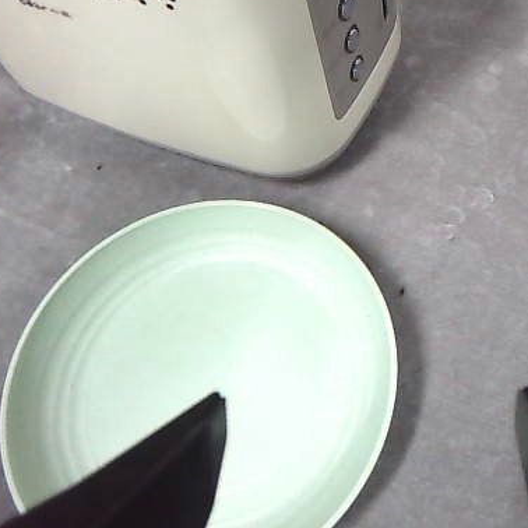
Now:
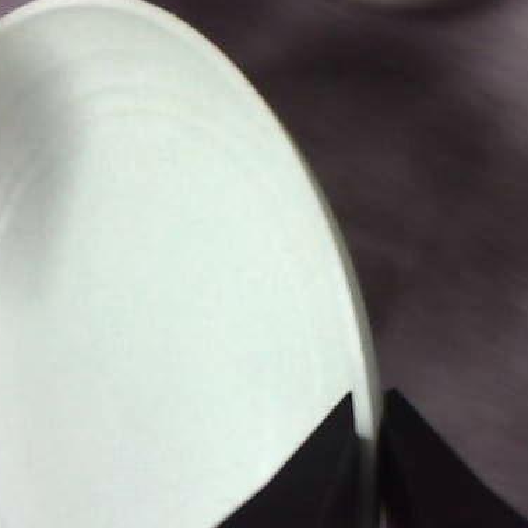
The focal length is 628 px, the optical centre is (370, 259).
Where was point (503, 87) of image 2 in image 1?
[324, 215]
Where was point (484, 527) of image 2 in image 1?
on the gripper
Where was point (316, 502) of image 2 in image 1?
on the gripper
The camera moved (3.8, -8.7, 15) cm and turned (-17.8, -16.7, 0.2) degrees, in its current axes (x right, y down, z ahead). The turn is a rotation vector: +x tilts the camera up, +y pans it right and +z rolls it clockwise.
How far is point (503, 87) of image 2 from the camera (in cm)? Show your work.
Same point in image 1: (324, 215)
Lens distortion: small
Corrected for the turn = (324, 215) rotated by (17.8, 16.7, -0.2) degrees = (514, 3)
Disparity in y = 3 − 87 = -84 px
Pixels from centre = 3 − 259 = -256 px
Depth = (focal length × move down − pixels from centre × move ahead) ÷ disparity = (628 × (-8.7) − (-256) × 15) ÷ (-84) = (-5463.6 − (-3840)) ÷ (-84) = -1623.6 ÷ (-84) = 19.3 cm
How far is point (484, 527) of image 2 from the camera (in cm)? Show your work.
Same point in image 1: it moves with the camera, so can't triangulate
Depth by eye ≈ 7.5 cm
